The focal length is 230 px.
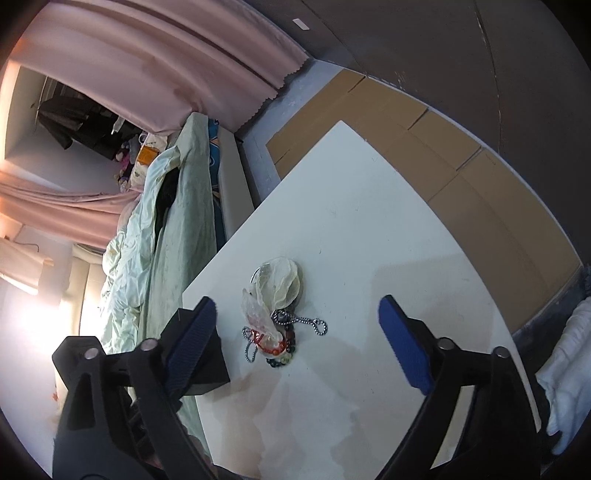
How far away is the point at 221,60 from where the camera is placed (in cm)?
104.6

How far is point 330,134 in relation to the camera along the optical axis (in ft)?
0.852

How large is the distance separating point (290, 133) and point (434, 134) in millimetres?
796

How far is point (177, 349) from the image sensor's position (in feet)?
0.241

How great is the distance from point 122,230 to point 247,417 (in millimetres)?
1559

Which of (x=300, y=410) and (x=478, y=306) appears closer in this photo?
(x=478, y=306)

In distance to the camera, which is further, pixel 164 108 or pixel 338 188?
pixel 164 108

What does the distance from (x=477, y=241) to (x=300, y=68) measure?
151.4 cm

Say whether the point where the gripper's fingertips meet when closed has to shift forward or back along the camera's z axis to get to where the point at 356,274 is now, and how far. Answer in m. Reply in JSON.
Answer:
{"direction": "forward", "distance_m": 0.060}

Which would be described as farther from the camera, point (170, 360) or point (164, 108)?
point (164, 108)

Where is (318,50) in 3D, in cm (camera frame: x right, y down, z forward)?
(14.0, -115.0, 104.2)

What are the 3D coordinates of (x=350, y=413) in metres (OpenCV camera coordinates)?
(0.046, 0.151, 0.147)

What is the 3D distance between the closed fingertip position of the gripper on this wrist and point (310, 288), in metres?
0.094

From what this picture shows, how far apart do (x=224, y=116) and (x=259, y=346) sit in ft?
5.271

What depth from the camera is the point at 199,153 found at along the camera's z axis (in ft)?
3.122

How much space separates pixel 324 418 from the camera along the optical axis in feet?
0.525

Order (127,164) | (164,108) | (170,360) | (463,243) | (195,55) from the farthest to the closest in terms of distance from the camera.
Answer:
(127,164) → (164,108) → (195,55) → (463,243) → (170,360)

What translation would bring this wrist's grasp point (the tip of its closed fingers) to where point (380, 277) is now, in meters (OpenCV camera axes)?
(0.067, -0.004, 0.044)

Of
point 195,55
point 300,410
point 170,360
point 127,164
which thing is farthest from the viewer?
point 127,164

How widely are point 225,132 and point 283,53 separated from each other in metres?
0.696

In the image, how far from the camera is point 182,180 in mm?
774

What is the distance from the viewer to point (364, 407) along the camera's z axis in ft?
0.465

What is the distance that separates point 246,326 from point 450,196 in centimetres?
61.1

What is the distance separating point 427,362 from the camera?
6.4 centimetres

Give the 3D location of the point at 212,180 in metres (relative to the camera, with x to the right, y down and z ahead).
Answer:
(-0.361, -0.244, 0.909)

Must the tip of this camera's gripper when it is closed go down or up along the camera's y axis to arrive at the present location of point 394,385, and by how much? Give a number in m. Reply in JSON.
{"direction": "down", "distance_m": 0.076}

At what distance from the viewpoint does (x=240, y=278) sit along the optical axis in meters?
0.307
